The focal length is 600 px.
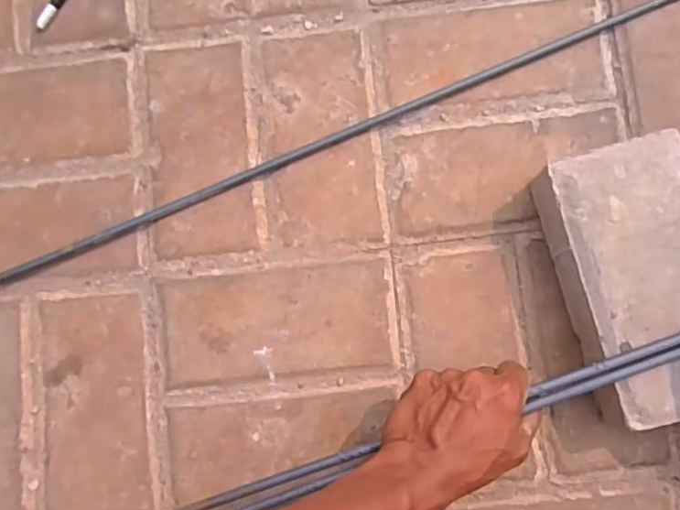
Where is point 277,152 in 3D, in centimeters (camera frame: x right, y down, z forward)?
(-5.4, -9.0, 53.8)

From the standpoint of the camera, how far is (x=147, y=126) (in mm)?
549

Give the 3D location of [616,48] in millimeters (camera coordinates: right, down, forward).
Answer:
(242, -179, 525)

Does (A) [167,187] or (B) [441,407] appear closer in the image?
(B) [441,407]

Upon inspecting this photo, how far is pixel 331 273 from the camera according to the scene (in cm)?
51.4

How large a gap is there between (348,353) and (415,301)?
72mm

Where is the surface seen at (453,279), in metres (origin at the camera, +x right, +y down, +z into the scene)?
(0.096, 0.021, 0.506)

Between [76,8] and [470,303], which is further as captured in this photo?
[76,8]

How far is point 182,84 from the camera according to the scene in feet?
1.809

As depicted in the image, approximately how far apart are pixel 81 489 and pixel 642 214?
1.629ft

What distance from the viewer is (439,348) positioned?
498mm

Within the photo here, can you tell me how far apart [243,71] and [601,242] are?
0.337 m

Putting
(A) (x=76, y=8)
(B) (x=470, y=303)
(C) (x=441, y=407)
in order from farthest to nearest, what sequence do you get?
(A) (x=76, y=8) > (B) (x=470, y=303) > (C) (x=441, y=407)

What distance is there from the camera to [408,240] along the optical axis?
517 mm

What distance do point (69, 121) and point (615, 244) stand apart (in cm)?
47.3

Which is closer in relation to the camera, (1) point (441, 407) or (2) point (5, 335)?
(1) point (441, 407)

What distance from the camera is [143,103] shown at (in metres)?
0.552

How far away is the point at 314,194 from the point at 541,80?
0.728 feet

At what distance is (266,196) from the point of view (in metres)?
0.529

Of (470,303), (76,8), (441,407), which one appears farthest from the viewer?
(76,8)

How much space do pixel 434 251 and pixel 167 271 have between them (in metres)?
0.231

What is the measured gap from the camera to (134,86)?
556mm

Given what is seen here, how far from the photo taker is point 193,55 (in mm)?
557
